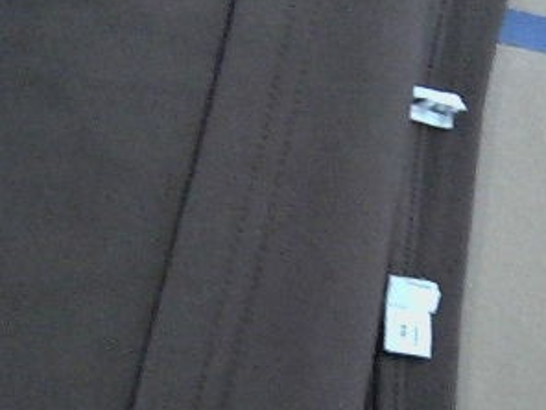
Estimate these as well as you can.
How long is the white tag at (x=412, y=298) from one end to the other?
2 cm
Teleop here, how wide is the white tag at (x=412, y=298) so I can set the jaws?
1 cm
